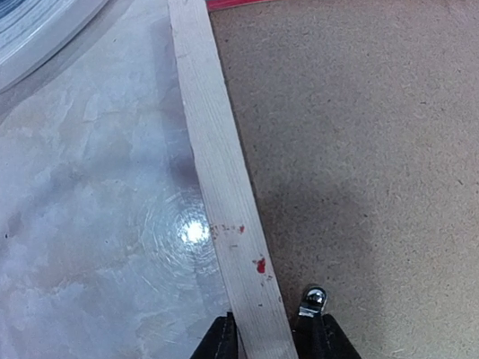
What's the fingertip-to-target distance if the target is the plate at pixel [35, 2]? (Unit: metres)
0.189
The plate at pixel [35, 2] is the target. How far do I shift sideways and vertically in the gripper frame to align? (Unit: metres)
0.124 to the left, then 0.115 up
